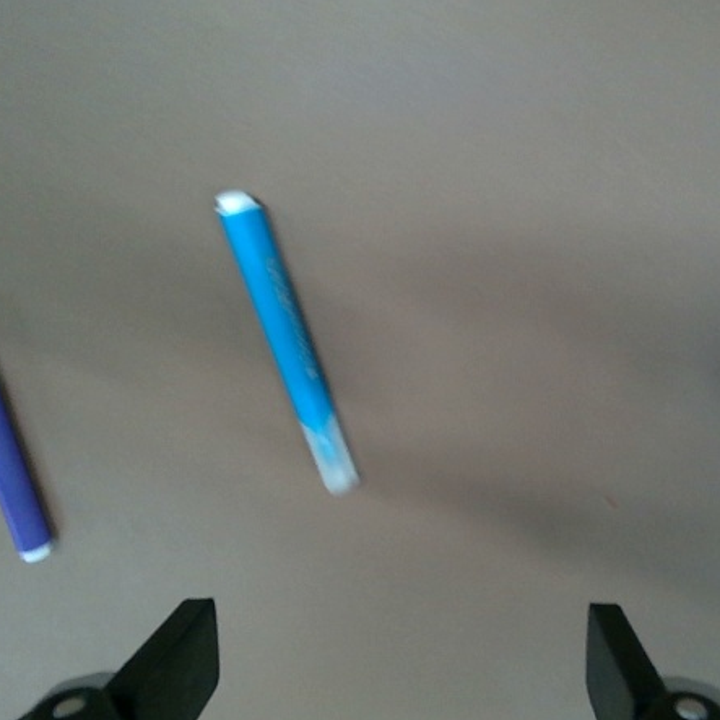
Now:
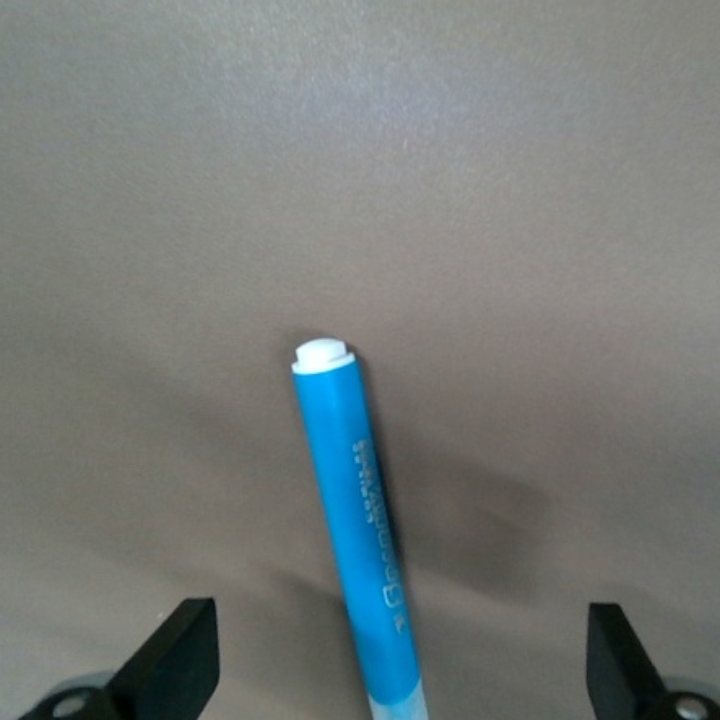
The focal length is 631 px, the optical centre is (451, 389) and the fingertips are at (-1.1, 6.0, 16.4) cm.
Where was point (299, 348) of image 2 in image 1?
[217, 196]
